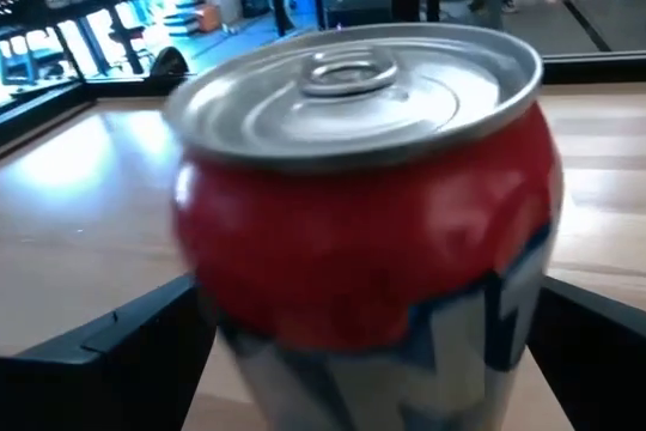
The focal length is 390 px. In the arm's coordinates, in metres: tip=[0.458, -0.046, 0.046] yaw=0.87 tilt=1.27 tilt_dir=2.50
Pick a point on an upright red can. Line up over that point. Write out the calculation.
Upright red can: at (360, 205)
Spot straight below the gripper: (392, 390)
Offset right in the image ≈ 0.002 m
Offset up in the image ≈ -0.030 m, ignoring height (the point only appears above the landing spot because of the viewpoint)
Image right, in the arm's axes = (cos(yaw), sin(yaw)) = (cos(0.87), sin(0.87)) = (0.645, 0.764)
Image up, in the arm's axes = (-sin(yaw), cos(yaw)) = (-0.764, 0.645)
Move = offset right * image right + offset up * image up = 0.002 * (0.645, 0.764) + (-0.030) * (-0.764, 0.645) = (0.024, -0.018) m
Target = tip + move = (0.458, -0.046) + (0.024, -0.018) = (0.482, -0.064) m
Length of the move = sqrt(0.024^2 + (-0.018)^2) = 0.030 m
Already lined up (within 0.02 m)? 0.030 >= 0.02, so no
